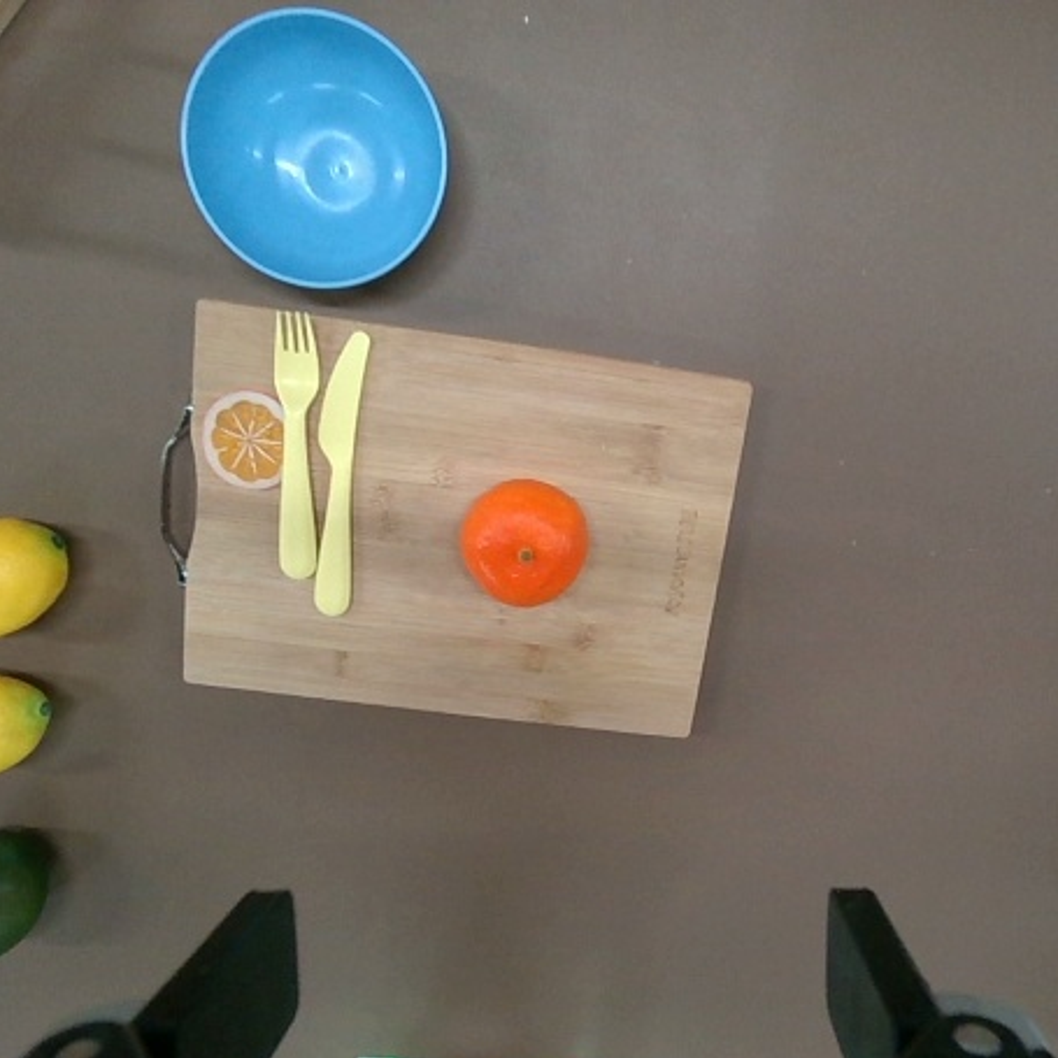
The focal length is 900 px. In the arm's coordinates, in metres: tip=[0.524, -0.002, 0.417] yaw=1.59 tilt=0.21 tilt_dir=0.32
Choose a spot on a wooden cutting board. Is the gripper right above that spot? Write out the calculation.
Wooden cutting board: at (461, 412)
Going straight down, the gripper lands at: (561, 492)
Offset right in the image ≈ -0.058 m
Offset up in the image ≈ 0.045 m
Image right, in the arm's axes = (cos(yaw), sin(yaw)) = (cos(1.59), sin(1.59)) = (-0.019, 1.000)
Image up, in the arm's axes = (-sin(yaw), cos(yaw)) = (-1.000, -0.019)
Move = offset right × image right + offset up × image up = -0.058 × (-0.019, 1.000) + 0.045 × (-1.000, -0.019) = (-0.044, -0.059) m
Target = tip + move = (0.524, -0.002) + (-0.044, -0.059) = (0.480, -0.061) m
Length of the move = √((-0.044)² + (-0.059)²) = 0.074 m
Lined up (within 0.02 m)? 0.074 ≥ 0.02, so no
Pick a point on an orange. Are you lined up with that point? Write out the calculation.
Orange: at (524, 535)
Going straight down, the gripper lands at: (561, 492)
Offset right in the image ≈ -0.021 m
Offset up in the image ≈ -0.018 m
Image right, in the arm's axes = (cos(yaw), sin(yaw)) = (cos(1.59), sin(1.59)) = (-0.019, 1.000)
Image up, in the arm's axes = (-sin(yaw), cos(yaw)) = (-1.000, -0.019)
Move = offset right × image right + offset up × image up = -0.021 × (-0.019, 1.000) + (-0.018) × (-1.000, -0.019) = (0.018, -0.021) m
Target = tip + move = (0.524, -0.002) + (0.018, -0.021) = (0.542, -0.023) m
Length of the move = √(0.018² + (-0.021)²) = 0.028 m
Lined up (within 0.02 m)? 0.028 ≥ 0.02, so no
